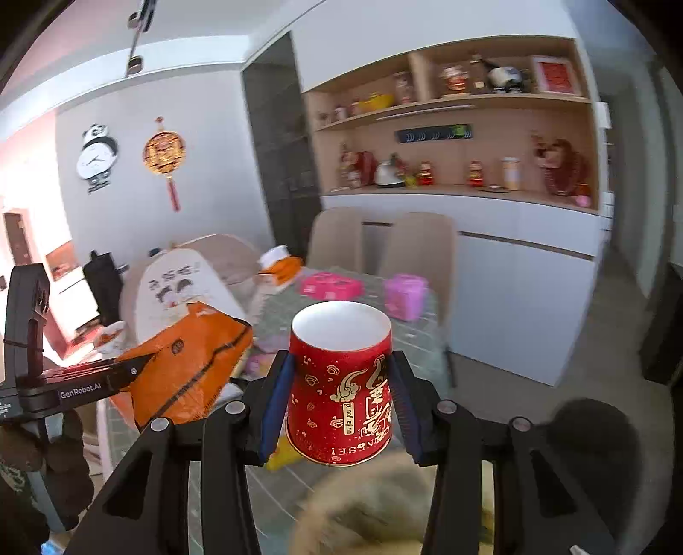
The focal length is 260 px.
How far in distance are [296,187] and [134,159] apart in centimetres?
138.6

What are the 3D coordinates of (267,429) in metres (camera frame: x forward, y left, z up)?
(0.076, 0.024, -0.046)

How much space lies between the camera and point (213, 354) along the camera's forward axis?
179mm

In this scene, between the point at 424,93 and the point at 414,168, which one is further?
the point at 414,168

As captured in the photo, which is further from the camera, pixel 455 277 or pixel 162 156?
pixel 162 156

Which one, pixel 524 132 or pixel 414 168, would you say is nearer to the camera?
pixel 524 132

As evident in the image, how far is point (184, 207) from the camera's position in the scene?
71.27 inches

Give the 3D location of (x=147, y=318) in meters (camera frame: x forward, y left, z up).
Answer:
(0.607, 0.558, -0.084)

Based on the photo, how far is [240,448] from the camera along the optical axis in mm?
64

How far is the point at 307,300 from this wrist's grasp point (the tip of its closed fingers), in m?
0.65

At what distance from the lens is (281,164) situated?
1914 millimetres

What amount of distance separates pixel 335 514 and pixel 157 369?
0.22m

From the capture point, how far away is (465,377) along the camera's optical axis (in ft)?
4.27

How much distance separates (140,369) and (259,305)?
0.63 metres

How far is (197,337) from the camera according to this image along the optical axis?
0.606 feet

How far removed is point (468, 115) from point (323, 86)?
36.18 inches

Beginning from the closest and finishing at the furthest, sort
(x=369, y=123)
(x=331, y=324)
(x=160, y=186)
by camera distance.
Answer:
(x=331, y=324) → (x=369, y=123) → (x=160, y=186)

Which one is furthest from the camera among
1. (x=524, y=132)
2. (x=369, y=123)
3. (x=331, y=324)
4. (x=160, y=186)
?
(x=160, y=186)

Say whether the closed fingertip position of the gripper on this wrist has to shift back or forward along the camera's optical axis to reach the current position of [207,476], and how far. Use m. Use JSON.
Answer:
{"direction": "back", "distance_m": 0.081}

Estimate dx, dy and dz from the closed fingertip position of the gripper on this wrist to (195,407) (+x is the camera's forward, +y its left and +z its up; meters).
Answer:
(0.030, 0.108, -0.051)

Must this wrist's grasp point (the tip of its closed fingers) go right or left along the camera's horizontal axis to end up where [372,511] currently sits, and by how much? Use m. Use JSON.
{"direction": "right", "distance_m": 0.031}

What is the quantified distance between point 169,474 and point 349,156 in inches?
74.79

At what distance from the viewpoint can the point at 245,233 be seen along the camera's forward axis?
226.7cm

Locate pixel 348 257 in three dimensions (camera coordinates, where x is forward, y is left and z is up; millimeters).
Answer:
(1414, -43, 174)

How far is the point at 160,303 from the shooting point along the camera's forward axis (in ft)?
2.07

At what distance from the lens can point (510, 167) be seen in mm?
982

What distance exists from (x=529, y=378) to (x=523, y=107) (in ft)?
4.69
